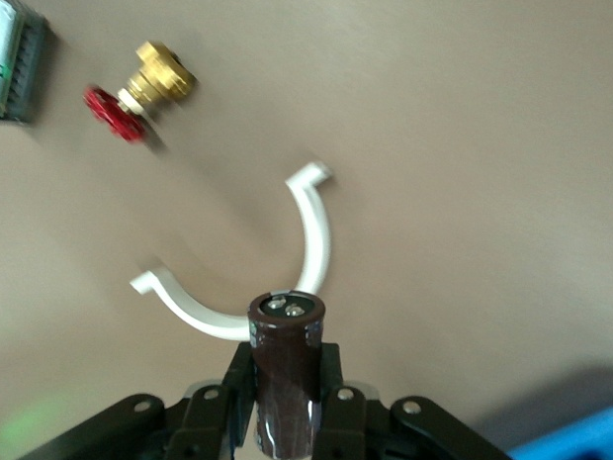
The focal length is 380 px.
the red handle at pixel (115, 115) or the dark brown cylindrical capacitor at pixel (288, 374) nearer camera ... the dark brown cylindrical capacitor
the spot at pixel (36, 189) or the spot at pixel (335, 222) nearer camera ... the spot at pixel (335, 222)
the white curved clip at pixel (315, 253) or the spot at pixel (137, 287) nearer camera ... the white curved clip at pixel (315, 253)
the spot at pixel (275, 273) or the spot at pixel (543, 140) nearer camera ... the spot at pixel (543, 140)
